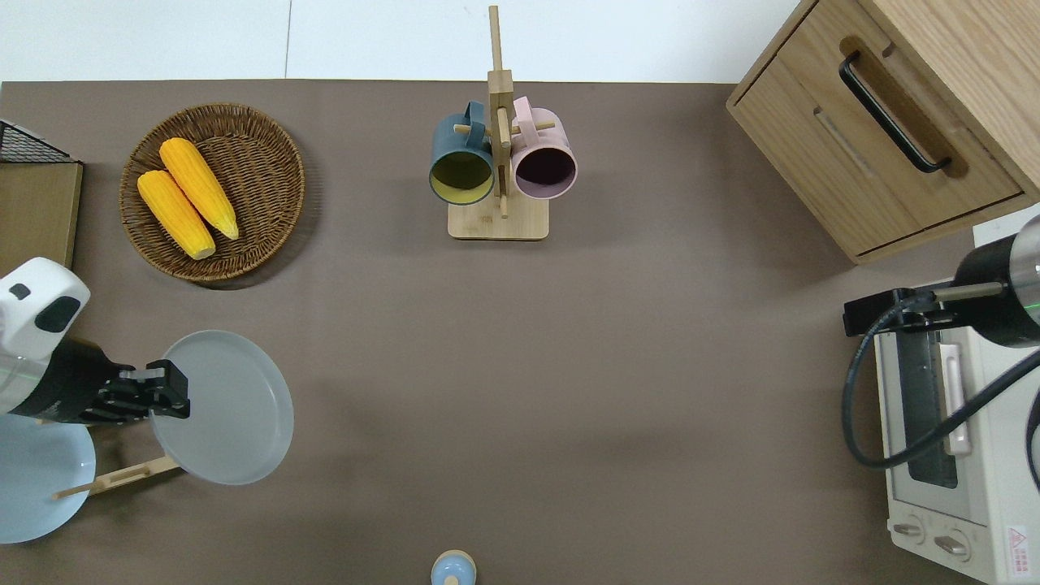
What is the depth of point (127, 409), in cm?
56.4
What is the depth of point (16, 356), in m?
0.43
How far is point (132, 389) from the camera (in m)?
0.53
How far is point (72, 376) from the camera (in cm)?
47.7
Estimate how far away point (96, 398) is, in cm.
49.8
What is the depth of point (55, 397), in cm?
47.1
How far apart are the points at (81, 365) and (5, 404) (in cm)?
5.8
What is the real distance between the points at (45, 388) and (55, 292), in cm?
8.2
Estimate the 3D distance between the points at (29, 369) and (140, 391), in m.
0.11
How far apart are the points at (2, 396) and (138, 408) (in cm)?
13.0
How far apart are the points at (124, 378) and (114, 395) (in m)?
0.02
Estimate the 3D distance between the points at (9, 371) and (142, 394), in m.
0.13
